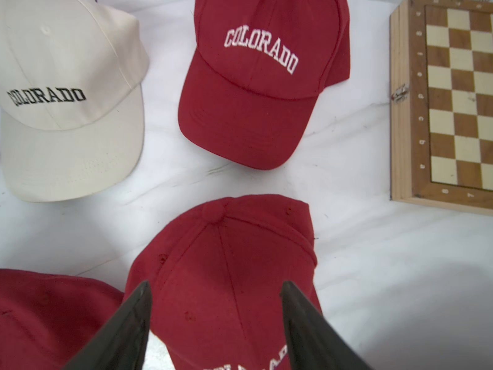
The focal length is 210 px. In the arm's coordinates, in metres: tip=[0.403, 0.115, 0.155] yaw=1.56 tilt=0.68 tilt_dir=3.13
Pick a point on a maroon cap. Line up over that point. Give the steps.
Maroon cap: at (224, 256)
Spot straight below the gripper: (216, 274)
Error right in the image ≈ 0.005 m
Error up in the image ≈ 0.011 m
Image right, in the arm's axes = (cos(yaw), sin(yaw)) = (cos(1.56), sin(1.56)) = (0.011, 1.000)
Image up, in the arm's axes = (-sin(yaw), cos(yaw)) = (-1.000, 0.011)
Move = error right * image right + error up * image up = 0.005 * (0.011, 1.000) + 0.011 * (-1.000, 0.011) = (-0.011, 0.005) m
Target = tip + move = (0.403, 0.115) + (-0.011, 0.005) = (0.392, 0.120) m
Distance to move = sqrt((-0.011)^2 + 0.005^2) = 0.012 m
Lined up to begin with (within 0.02 m)? 0.012 < 0.02, so yes
